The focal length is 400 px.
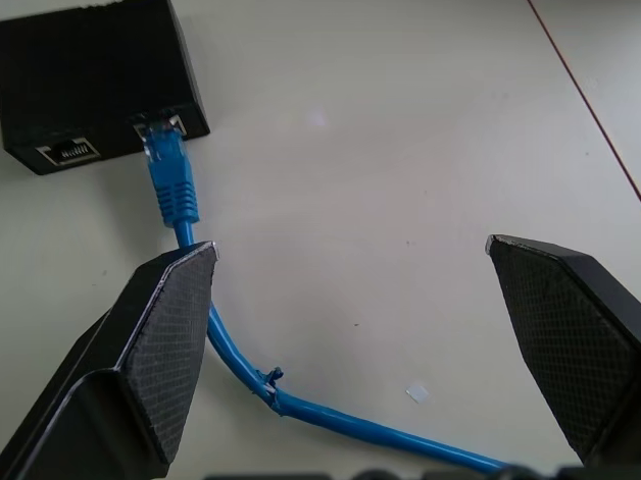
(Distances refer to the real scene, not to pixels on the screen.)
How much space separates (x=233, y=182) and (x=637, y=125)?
0.171 metres

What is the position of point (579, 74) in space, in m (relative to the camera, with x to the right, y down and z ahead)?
(0.117, -0.075, 0.181)

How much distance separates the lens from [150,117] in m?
0.135

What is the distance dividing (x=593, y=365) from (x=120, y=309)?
78mm

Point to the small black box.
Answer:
[95, 76]

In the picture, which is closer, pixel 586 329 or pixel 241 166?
pixel 586 329

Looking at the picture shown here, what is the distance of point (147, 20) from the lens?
0.476 ft

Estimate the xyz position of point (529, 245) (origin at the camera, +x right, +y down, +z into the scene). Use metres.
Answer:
(0.045, 0.001, 0.087)

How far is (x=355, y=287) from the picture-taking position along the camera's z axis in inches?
5.30

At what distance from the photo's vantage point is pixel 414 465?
12.0cm

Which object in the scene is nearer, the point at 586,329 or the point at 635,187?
the point at 586,329

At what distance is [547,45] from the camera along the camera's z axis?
184 millimetres

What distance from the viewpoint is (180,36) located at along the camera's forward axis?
0.488ft

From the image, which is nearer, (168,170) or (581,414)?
(581,414)

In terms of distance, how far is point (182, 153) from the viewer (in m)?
0.135

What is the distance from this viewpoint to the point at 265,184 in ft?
0.478

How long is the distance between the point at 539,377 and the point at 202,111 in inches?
5.06

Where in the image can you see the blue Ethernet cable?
(175,194)

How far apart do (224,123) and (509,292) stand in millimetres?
115
